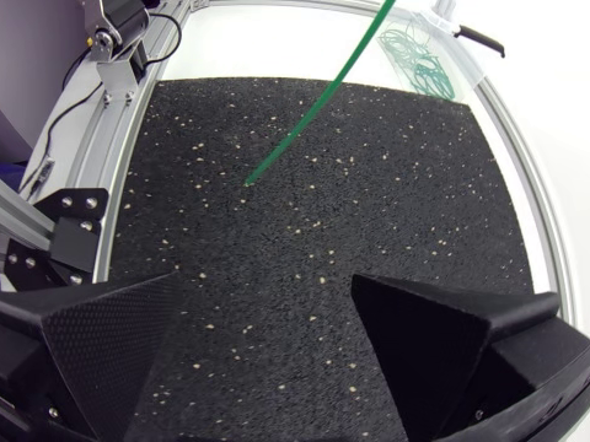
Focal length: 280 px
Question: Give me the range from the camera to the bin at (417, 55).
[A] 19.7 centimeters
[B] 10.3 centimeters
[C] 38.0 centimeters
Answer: C

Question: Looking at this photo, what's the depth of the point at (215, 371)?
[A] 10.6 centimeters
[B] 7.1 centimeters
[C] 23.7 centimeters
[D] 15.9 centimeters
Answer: C

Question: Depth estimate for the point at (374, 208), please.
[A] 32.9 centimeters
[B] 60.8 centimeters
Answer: A

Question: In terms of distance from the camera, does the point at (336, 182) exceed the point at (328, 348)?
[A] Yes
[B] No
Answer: A

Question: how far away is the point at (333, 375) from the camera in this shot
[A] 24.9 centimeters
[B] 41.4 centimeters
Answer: A

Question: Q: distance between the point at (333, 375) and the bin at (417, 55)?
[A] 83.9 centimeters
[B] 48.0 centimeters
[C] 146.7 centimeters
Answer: B

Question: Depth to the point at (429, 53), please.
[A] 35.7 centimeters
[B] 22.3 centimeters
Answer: A

